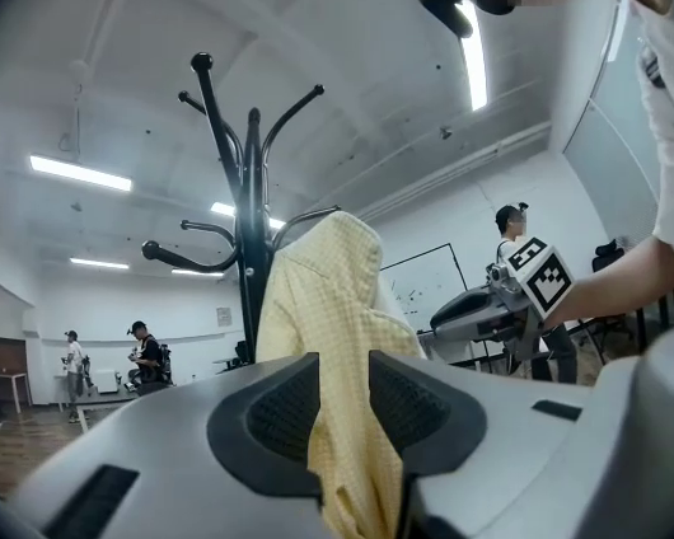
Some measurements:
Judging by eye, the spot at pixel 302,178 is 3.09 metres from the camera.
From the viewpoint of this photo, the yellow cloth near 327,319 is 0.16 metres away.
The spot at pixel 270,125 has a depth from the camera of 2.05 metres.
Looking at the spot at pixel 459,238 and the spot at pixel 412,346, the camera sits closer to the spot at pixel 412,346.
The depth of the spot at pixel 179,211 is 2.75 metres.
The distance between the camera and the spot at pixel 356,159 comes out to 3.00 metres.
The distance from the camera to the spot at pixel 181,318 is 4.16 metres.
The spot at pixel 179,211 and the yellow cloth near 327,319 are 3.91 metres apart.
